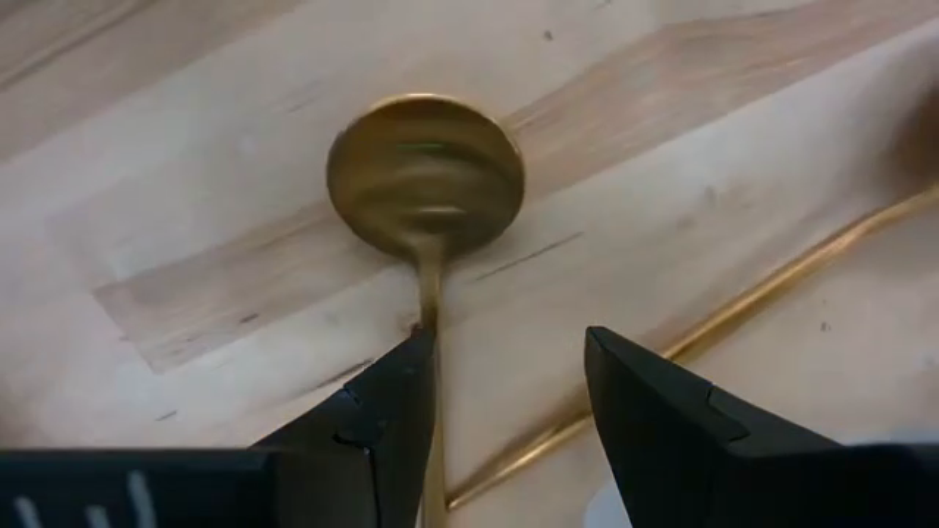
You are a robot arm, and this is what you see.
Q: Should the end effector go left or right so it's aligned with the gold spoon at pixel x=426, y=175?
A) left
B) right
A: A
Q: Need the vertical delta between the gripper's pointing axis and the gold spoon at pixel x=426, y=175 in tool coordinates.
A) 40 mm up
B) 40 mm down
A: A
